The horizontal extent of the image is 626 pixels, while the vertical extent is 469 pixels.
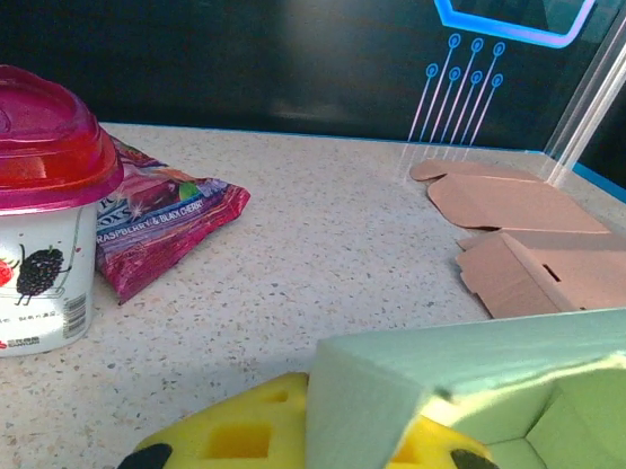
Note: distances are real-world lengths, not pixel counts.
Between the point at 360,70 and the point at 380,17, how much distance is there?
0.062m

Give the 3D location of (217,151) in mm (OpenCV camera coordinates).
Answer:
(-95, -82, 436)

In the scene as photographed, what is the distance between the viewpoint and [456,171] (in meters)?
0.487

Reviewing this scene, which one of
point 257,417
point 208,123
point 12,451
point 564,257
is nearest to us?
point 257,417

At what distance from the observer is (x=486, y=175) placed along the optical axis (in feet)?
1.649

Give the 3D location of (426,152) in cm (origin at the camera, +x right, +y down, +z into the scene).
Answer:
(14.5, -10.4, 56.3)

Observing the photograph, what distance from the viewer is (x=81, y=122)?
17.1cm

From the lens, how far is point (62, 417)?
0.184m

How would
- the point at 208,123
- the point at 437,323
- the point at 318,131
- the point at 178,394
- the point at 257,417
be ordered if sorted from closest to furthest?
the point at 257,417
the point at 178,394
the point at 437,323
the point at 208,123
the point at 318,131

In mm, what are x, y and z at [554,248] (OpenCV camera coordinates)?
(207, 12, 378)

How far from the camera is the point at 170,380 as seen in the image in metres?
0.212

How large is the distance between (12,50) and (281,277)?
0.356m

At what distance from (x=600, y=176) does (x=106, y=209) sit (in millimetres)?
705

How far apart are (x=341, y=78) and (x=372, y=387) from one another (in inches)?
20.66

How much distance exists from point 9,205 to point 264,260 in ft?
0.584

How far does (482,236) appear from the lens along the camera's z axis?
39.8 cm

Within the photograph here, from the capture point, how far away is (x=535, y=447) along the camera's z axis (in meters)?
0.203

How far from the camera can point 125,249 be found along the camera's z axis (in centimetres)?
24.6

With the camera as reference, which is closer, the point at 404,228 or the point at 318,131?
the point at 404,228

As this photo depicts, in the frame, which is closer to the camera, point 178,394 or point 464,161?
point 178,394

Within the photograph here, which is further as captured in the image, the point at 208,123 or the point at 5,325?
the point at 208,123

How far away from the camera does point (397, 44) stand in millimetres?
542

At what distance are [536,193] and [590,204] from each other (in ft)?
0.320
